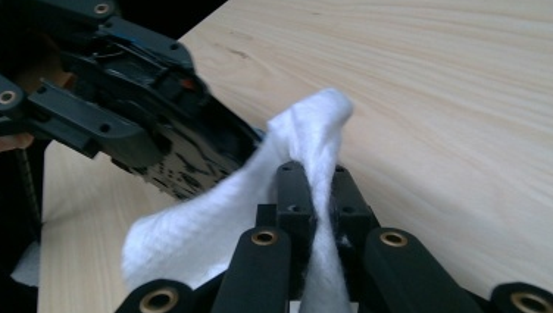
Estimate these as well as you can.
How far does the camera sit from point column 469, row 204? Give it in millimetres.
141 mm
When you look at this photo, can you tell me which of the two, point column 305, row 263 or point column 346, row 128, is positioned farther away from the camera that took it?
point column 346, row 128
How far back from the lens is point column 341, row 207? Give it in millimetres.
79 mm
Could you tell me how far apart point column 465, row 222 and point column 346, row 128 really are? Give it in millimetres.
91 mm
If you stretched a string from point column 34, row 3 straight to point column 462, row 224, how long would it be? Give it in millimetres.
199 mm
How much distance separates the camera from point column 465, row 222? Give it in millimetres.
137 mm
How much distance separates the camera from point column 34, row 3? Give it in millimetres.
128 mm
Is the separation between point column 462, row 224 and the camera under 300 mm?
yep
